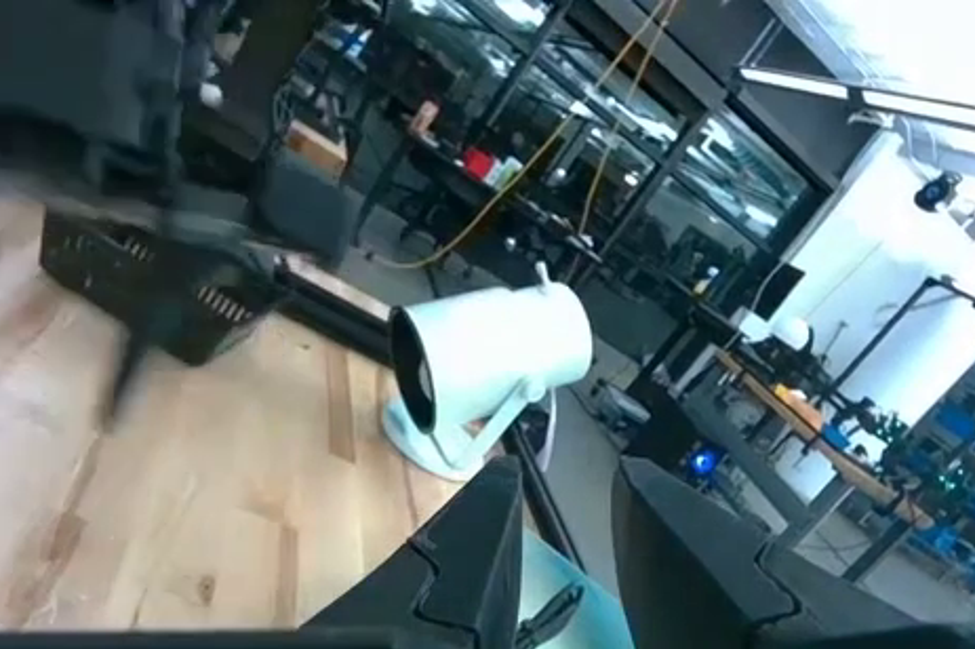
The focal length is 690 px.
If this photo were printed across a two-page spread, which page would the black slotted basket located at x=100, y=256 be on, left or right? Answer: Left.
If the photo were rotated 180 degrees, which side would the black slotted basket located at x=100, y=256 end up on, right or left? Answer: Right.
